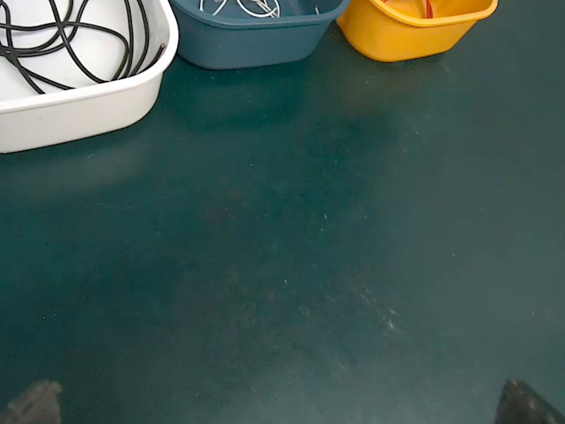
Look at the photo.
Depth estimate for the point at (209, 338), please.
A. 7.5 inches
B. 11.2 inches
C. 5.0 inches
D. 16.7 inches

B

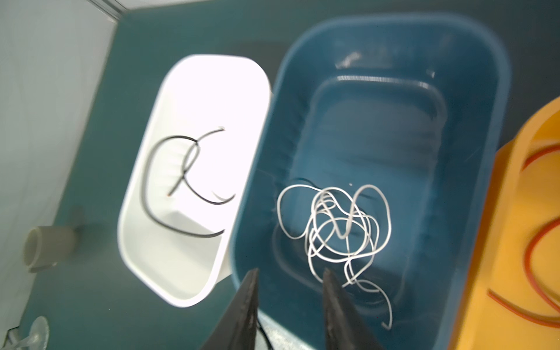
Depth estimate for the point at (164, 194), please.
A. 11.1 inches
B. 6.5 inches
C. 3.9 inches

A

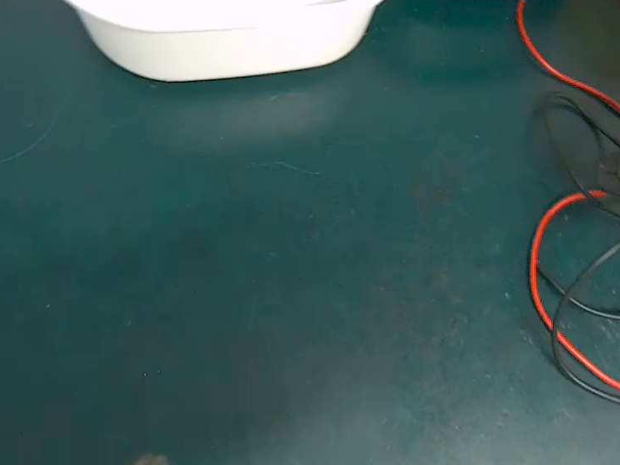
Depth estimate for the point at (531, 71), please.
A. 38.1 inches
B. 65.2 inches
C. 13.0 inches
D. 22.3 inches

C

